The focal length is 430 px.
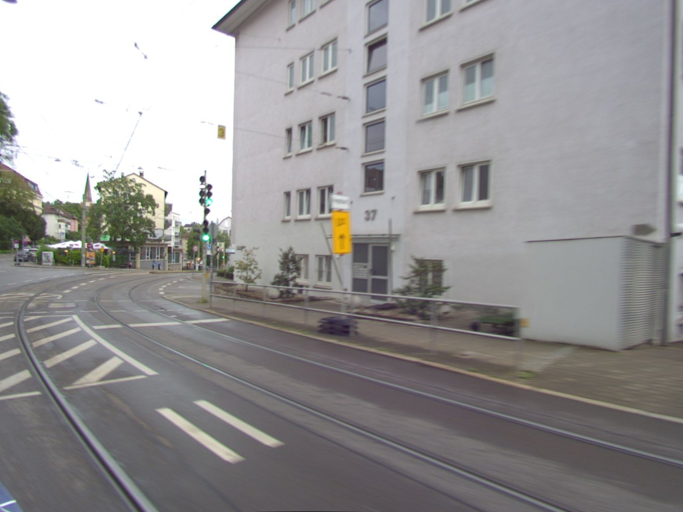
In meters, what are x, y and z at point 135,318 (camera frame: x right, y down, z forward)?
(-5.51, 1.62, 11.06)

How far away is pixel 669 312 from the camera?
9.36 m

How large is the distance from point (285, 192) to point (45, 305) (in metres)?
10.3

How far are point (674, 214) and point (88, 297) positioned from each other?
19.6 meters

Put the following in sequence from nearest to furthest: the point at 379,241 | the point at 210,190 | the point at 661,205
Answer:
the point at 661,205 → the point at 379,241 → the point at 210,190

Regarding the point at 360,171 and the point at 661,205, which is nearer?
the point at 661,205

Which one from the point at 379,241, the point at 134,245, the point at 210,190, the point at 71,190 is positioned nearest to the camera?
the point at 379,241

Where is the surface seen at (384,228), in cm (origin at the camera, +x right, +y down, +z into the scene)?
(146, -90, 1464)

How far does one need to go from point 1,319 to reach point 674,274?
15.5m

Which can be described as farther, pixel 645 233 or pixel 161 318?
pixel 161 318

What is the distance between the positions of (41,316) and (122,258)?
54.8 m

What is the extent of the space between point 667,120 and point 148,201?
63278 mm

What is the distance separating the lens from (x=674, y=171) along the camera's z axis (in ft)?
30.6

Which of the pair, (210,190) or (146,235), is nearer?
(210,190)

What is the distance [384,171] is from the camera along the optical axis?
14.7 m

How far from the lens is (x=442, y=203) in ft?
42.9

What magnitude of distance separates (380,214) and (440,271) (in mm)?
3006

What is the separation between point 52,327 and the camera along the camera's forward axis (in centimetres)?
901

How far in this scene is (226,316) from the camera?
11714 mm

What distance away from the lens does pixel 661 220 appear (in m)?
9.17

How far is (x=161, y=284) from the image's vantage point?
96.1 feet

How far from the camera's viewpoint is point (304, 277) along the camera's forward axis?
18172 mm

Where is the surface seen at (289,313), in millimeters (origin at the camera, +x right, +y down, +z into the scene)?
(-1471, 1570, 11875)
